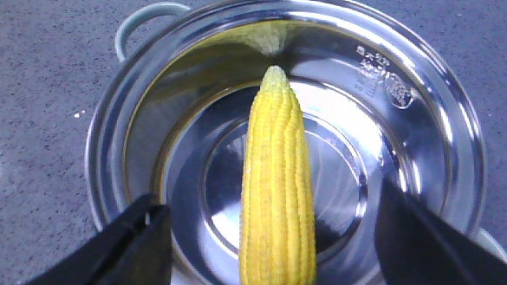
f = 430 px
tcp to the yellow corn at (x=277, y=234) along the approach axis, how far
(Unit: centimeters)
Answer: The yellow corn at (x=277, y=234) is 12.6 cm ahead.
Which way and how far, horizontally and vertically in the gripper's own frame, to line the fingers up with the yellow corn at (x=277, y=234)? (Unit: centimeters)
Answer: It's 0.6 cm right and 10.0 cm down in the gripper's frame.
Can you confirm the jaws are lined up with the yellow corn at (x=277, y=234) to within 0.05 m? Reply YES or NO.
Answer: NO
